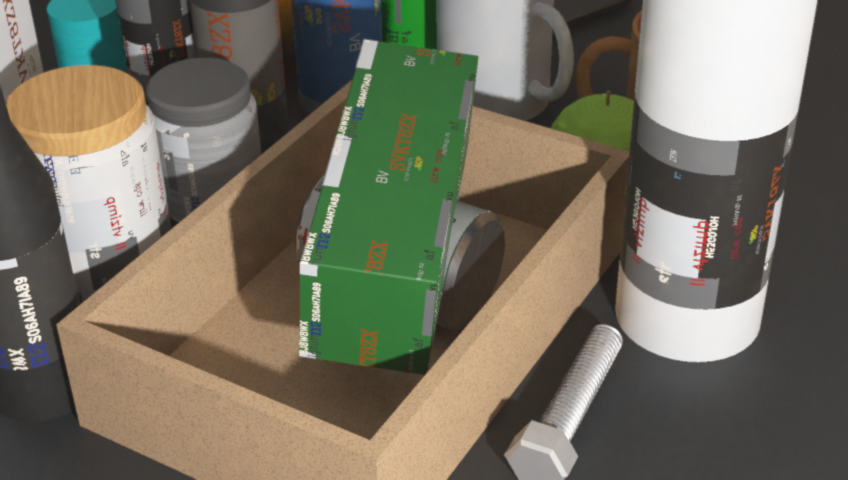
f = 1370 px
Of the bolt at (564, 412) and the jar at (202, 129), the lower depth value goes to the bolt.
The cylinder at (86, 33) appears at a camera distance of 104.7 cm.
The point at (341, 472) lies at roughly 66.7 cm from the camera.
